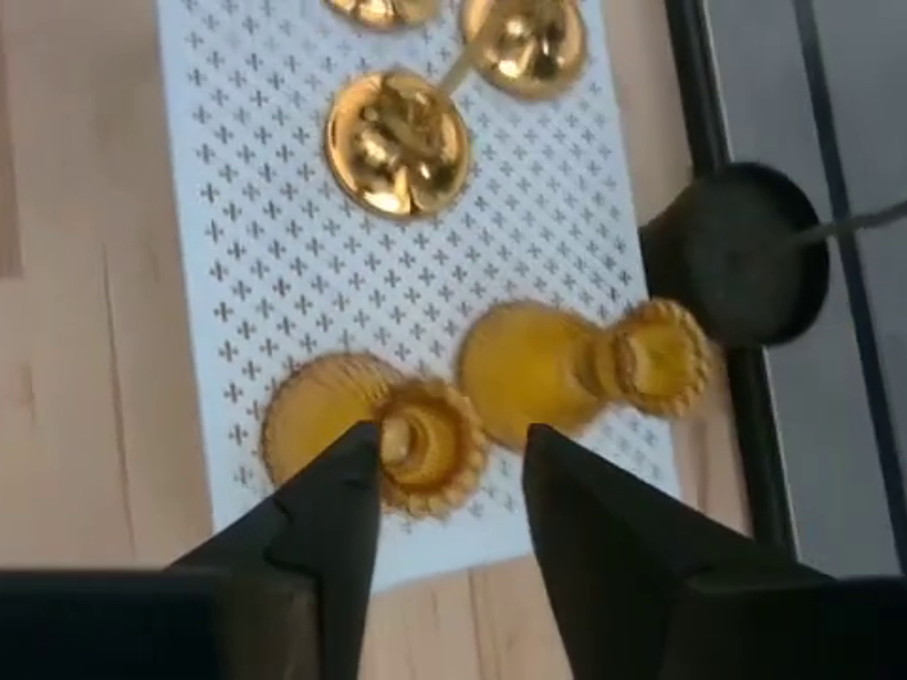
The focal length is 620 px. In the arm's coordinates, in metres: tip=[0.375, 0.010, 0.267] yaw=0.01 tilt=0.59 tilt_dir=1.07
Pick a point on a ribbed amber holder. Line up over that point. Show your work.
Ribbed amber holder: at (346, 388)
Where the gripper would land: (271, 438)
Offset right in the image ≈ 0.008 m
Offset up in the image ≈ 0.019 m
Image right, in the arm's axes = (cos(yaw), sin(yaw)) = (cos(0.01), sin(0.01)) = (1.000, 0.010)
Image up, in the arm's axes = (-sin(yaw), cos(yaw)) = (-0.010, 1.000)
Move = offset right × image right + offset up × image up = 0.008 × (1.000, 0.010) + 0.019 × (-0.010, 1.000) = (0.008, 0.019) m
New position = tip + move = (0.375, 0.010) + (0.008, 0.019) = (0.383, 0.029) m
Length of the move = √(0.008² + 0.019²) = 0.021 m
Lined up already (within 0.02 m)? 0.021 ≥ 0.02, so no
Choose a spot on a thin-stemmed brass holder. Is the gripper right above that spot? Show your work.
Thin-stemmed brass holder: at (535, 53)
Where the gripper would land: (271, 438)
Offset right in the image ≈ 0.098 m
Offset up in the image ≈ 0.178 m
Image right, in the arm's axes = (cos(yaw), sin(yaw)) = (cos(0.01), sin(0.01)) = (1.000, 0.010)
Image up, in the arm's axes = (-sin(yaw), cos(yaw)) = (-0.010, 1.000)
Move = offset right × image right + offset up × image up = 0.098 × (1.000, 0.010) + 0.178 × (-0.010, 1.000) = (0.096, 0.179) m
New position = tip + move = (0.375, 0.010) + (0.096, 0.179) = (0.471, 0.189) m
Length of the move = √(0.096² + 0.179²) = 0.203 m
Lined up (within 0.02 m)? 0.203 ≥ 0.02, so no
